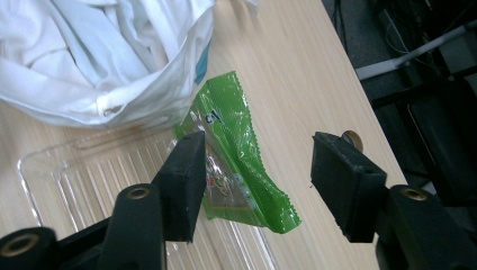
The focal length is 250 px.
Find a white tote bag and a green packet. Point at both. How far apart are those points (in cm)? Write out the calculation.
White tote bag: pixel (104, 59), depth: about 26.6 cm
Green packet: pixel (244, 199), depth: about 17.4 cm
Difference across the image: about 19.9 cm
Depth difference = 26.6 - 17.4 = 9.2 cm
Straight-line distance = sqrt(difference across the image^2 + depth difference^2) = sqrt(19.9^2 + 9.2^2) = 21.9 cm
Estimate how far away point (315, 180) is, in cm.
9.7
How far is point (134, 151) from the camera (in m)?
0.28
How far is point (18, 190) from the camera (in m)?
0.23
